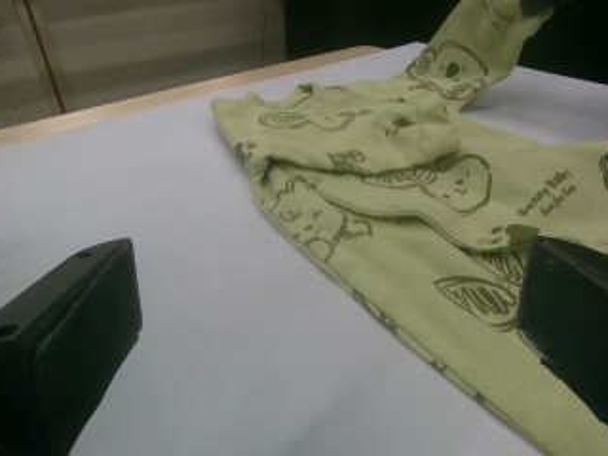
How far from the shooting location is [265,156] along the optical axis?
285 mm

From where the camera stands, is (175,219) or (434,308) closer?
(434,308)

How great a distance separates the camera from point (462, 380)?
17.1 centimetres

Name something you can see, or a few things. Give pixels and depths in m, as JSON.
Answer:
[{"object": "romper", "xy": [455, 190], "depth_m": 0.290}]

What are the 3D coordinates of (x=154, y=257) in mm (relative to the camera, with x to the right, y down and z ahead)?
(-85, 17, 231)

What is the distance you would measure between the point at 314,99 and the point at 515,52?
0.654 ft

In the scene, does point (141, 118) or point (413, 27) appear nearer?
point (141, 118)

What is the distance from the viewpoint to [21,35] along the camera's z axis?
3.740 ft

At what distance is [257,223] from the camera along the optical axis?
260mm

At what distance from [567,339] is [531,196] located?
0.684 ft

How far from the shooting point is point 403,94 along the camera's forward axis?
1.428ft

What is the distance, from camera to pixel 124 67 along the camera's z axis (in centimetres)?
138.3

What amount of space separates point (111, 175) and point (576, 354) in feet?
1.00

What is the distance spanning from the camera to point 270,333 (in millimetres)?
191

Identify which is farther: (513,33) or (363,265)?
(513,33)

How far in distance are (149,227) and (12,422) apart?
0.671ft

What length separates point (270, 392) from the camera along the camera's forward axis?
0.17 m

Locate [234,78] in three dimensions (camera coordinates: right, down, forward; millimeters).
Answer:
(-96, -204, 559)
